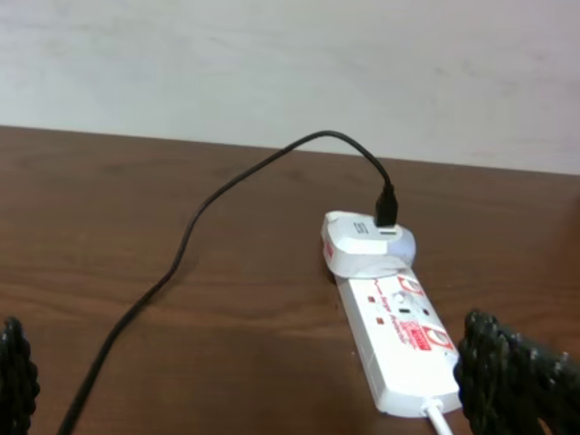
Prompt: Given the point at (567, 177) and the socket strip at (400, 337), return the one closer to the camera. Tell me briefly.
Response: Closer: the socket strip at (400, 337)

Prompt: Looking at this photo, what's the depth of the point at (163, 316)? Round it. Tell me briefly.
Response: Approximately 32 cm.

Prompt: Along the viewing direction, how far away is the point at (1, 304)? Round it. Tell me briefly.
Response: Maybe 30 cm.

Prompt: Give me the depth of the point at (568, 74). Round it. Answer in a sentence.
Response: Its depth is about 62 cm.

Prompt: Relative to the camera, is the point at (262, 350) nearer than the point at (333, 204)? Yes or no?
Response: yes

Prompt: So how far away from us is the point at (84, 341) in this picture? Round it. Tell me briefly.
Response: 29 cm.

